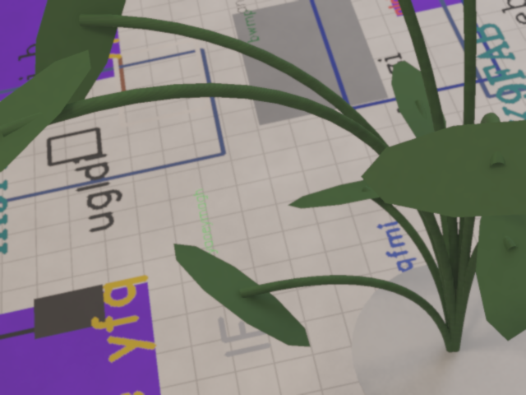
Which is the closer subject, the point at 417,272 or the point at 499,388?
the point at 499,388

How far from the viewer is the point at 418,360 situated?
1.420ft

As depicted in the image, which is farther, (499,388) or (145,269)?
(145,269)

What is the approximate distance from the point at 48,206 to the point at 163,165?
0.09 meters

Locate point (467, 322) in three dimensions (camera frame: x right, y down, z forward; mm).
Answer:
(100, 61, 443)

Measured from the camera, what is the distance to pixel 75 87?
23.6 centimetres

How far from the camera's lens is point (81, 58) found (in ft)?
0.81

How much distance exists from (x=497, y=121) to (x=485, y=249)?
0.305 feet

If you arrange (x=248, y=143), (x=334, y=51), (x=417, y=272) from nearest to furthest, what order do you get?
(x=417, y=272), (x=248, y=143), (x=334, y=51)

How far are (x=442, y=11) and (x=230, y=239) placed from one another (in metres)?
0.27

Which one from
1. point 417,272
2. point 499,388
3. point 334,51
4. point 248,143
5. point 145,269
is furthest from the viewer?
point 334,51

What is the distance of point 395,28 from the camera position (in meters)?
0.71

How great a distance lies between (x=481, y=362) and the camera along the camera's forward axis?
0.43 m

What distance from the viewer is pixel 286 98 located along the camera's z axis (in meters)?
0.26

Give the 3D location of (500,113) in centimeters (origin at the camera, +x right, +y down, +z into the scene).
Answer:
(16.9, -6.0, 64.6)

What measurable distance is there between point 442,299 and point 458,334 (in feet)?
0.07

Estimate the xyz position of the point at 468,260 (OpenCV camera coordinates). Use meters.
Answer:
(0.083, 0.025, 0.366)

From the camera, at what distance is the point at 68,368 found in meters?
0.56

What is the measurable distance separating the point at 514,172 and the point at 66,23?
0.508 feet

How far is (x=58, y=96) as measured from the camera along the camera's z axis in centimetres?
23.6

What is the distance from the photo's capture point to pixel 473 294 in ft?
1.48

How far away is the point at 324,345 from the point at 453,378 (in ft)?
0.43
